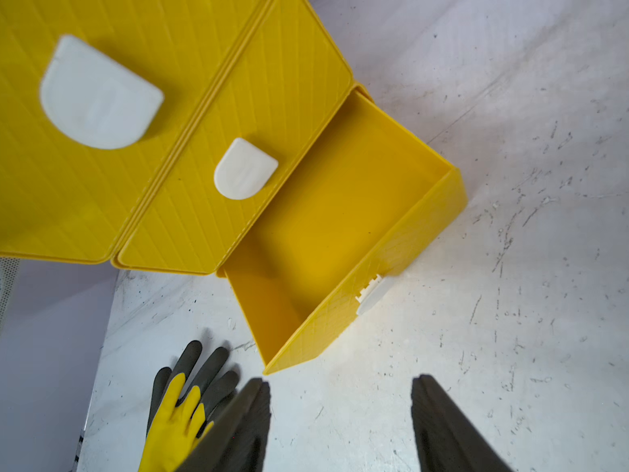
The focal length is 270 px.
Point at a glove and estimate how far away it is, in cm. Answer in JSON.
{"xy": [182, 418], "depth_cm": 29.6}
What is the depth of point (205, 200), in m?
0.18
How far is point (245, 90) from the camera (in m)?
0.15
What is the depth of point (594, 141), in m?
0.18
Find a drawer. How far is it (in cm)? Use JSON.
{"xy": [287, 84], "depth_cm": 16.3}
